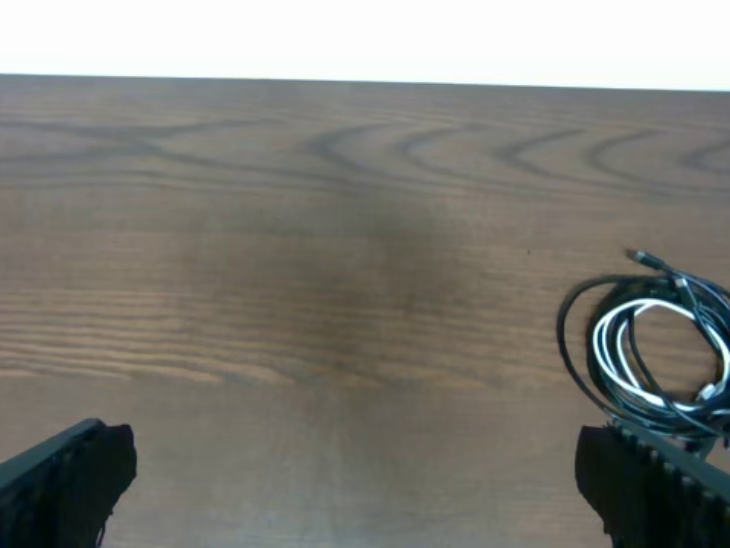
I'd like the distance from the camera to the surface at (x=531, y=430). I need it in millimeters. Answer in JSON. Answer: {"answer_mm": 399}
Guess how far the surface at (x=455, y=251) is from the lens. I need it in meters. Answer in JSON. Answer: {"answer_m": 0.471}
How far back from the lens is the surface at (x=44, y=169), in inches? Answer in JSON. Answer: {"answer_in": 19.9}
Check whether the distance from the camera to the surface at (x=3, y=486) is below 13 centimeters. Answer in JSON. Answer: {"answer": true}
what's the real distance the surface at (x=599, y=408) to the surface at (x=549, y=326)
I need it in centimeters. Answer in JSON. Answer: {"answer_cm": 7.8}
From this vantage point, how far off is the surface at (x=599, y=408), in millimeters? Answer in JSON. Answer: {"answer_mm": 407}
